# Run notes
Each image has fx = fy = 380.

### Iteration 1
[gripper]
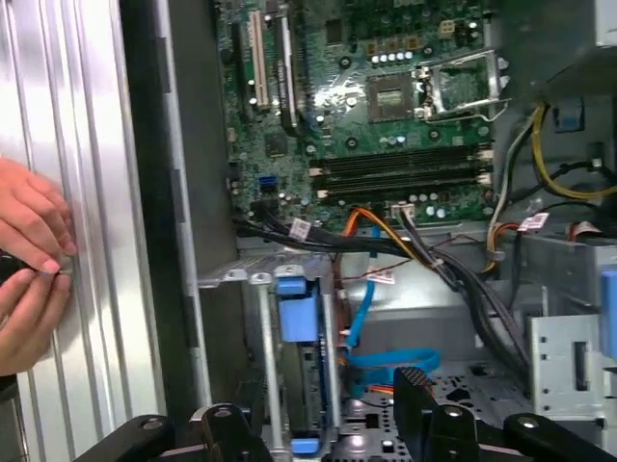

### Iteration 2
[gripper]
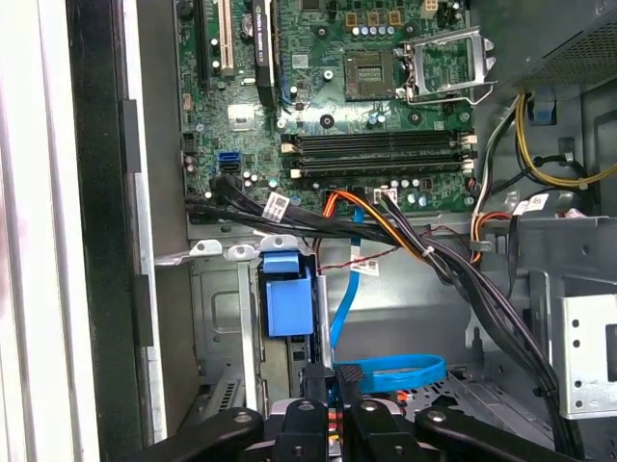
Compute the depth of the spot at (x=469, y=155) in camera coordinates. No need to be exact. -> 31 centimeters.
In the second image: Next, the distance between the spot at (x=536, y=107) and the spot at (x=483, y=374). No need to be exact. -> 24 centimeters.
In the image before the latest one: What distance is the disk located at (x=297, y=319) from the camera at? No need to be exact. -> 23 centimeters.
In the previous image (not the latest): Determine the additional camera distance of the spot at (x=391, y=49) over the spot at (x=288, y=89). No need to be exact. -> 5 centimeters.
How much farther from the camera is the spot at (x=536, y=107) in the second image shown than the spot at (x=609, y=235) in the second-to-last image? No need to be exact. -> 6 centimeters.
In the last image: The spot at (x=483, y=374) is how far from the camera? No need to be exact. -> 33 centimeters.
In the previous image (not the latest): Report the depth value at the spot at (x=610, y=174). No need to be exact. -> 34 centimeters.
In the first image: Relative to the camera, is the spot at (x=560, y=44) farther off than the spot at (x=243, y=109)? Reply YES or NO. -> NO.
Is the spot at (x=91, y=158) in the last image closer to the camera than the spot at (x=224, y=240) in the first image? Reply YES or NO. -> YES.
